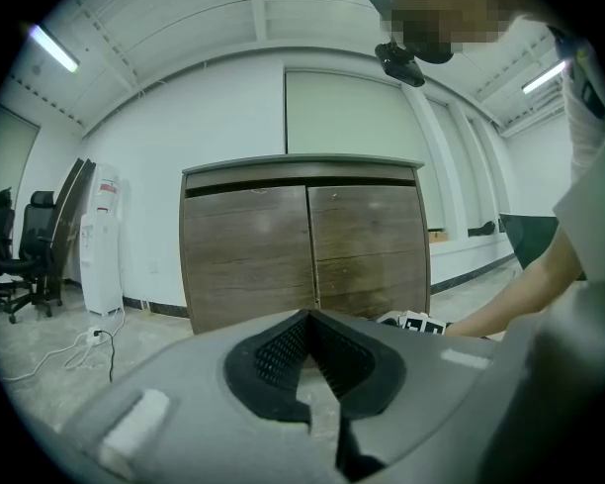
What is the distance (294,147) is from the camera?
3.673ft

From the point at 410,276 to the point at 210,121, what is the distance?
1647 millimetres

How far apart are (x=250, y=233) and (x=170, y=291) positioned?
105.4 cm

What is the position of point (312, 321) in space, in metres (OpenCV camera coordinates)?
(0.007, 0.057, 0.101)

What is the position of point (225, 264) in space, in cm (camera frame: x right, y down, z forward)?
(-20.4, 6.2, 37.1)

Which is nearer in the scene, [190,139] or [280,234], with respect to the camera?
[280,234]

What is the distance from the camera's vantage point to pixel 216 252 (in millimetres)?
370

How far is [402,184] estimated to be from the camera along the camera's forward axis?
0.403 m

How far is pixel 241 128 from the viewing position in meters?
0.922

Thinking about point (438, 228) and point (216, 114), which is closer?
point (216, 114)

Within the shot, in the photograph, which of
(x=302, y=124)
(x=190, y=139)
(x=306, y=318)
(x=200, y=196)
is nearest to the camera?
(x=306, y=318)

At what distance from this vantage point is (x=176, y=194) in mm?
888

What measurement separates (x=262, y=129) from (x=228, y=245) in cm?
102.5

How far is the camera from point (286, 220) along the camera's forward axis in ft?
1.258

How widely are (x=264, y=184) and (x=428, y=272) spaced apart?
57.5 centimetres

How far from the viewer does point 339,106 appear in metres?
1.129

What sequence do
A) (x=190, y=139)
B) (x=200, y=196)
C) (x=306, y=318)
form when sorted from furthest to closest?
(x=190, y=139)
(x=200, y=196)
(x=306, y=318)

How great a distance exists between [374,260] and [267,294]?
0.996 feet

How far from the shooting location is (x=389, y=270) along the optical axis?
0.389 m

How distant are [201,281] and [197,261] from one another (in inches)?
2.22

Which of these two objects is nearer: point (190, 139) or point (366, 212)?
point (366, 212)

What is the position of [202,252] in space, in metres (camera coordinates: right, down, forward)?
(-0.277, 0.031, 0.367)

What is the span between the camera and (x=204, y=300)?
0.365 metres
